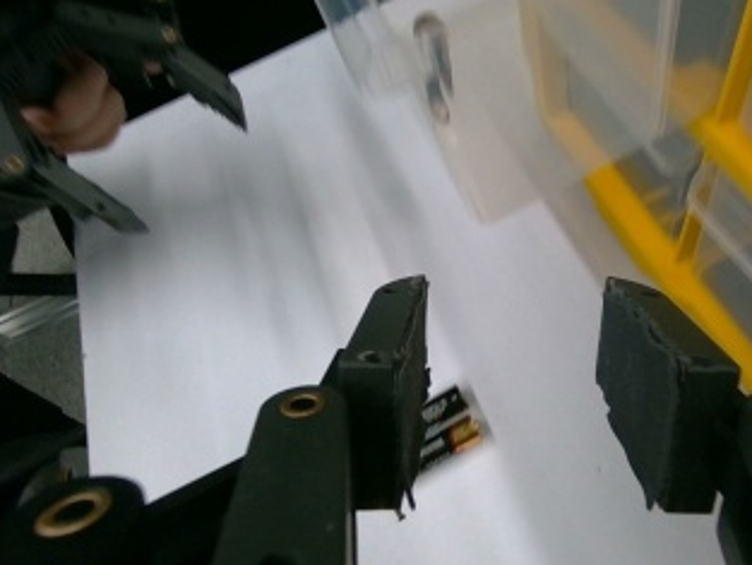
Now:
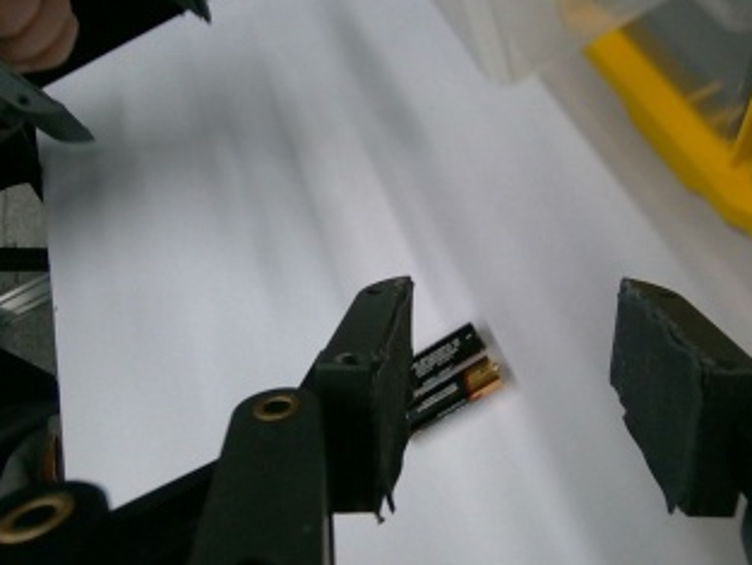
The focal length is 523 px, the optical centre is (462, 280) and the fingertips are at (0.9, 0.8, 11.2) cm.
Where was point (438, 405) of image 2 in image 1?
[427, 456]
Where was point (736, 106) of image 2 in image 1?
[678, 211]
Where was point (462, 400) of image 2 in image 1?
[447, 452]
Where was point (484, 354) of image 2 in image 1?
[466, 413]
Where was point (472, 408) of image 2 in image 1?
[455, 459]
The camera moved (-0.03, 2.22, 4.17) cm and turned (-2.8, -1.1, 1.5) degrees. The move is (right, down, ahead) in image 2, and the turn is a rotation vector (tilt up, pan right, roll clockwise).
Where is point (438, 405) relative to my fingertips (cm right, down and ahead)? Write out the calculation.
Match in image 1: (427, 456)
Lens distortion: small
With the camera's turn undone = (427, 456) rotated by (2.8, 1.1, -1.5) degrees = (442, 429)
Shift in y = 429 - 405 = 24 px
Pixels from centre = 429 - 280 = 149 px
Depth = (focal length * move down - pixels from centre * move ahead) / shift = (523 * 2.22 - 149 * 4.17) / 24 = (1161.06 - 621.33) / 24 = 539.73 / 24 = 22.5 cm
Right of the camera = (x - centre x) * depth / focal length = (438 - 462) * 22.5 / 523 = -1.0 cm
Down from the camera = (y - centre y) * depth / focal length = (405 - 280) * 22.5 / 523 = 5.4 cm
From the fingertips = (right, down, depth) - fingertips = (-1.0, 5.4, 22.5) - (0.9, 0.8, 11.2) = (-1.9, 4.6, 11.3) cm
Would closing now pinch that exact spot? no
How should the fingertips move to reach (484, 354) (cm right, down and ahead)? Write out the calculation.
Match in image 1: (466, 413)
Lens distortion: small
With the camera's turn undone = (466, 413) rotated by (2.8, 1.1, -1.5) degrees = (479, 386)
Shift in y = 386 - 354 = 32 px
Pixels from centre = 386 - 280 = 106 px
Depth = (focal length * move down - pixels from centre * move ahead) / shift = (523 * 2.22 - 106 * 4.17) / 32 = (1161.06 - 442.02) / 32 = 719.04 / 32 = 22.5 cm
Right of the camera = (x - centre x) * depth / focal length = (484 - 462) * 22.5 / 523 = 0.9 cm
Down from the camera = (y - centre y) * depth / focal length = (354 - 280) * 22.5 / 523 = 3.2 cm
From the fingertips = (right, down, depth) - fingertips = (0.9, 3.2, 22.5) - (0.9, 0.8, 11.2) = (0.0, 2.4, 11.3) cm
Would closing now pinch that exact spot? no
